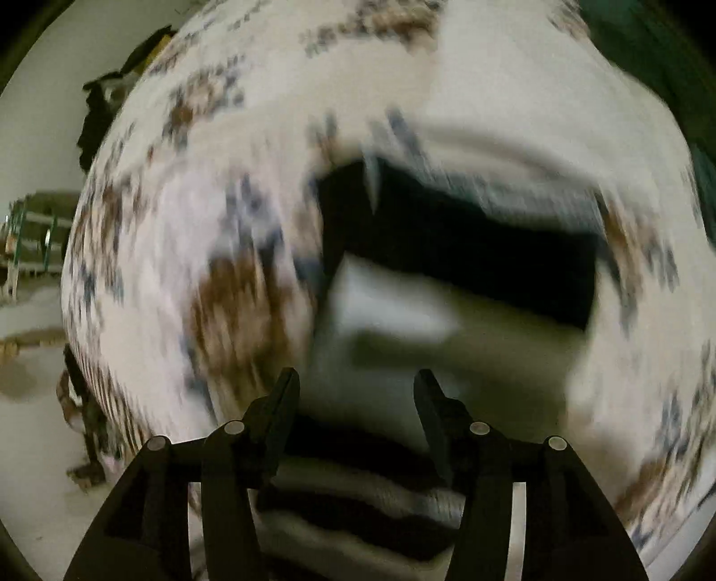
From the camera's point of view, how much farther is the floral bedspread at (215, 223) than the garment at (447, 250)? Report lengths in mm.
By about 64mm.
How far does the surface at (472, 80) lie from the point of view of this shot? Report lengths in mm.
Around 173mm.
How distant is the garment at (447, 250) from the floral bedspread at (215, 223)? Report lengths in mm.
They're about 244mm apart.
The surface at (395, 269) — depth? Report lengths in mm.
Depth: 225mm.
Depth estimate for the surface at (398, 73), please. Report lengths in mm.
Somewhere near 213mm.
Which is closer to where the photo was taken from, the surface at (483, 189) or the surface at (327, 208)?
The surface at (483, 189) is the nearer one.
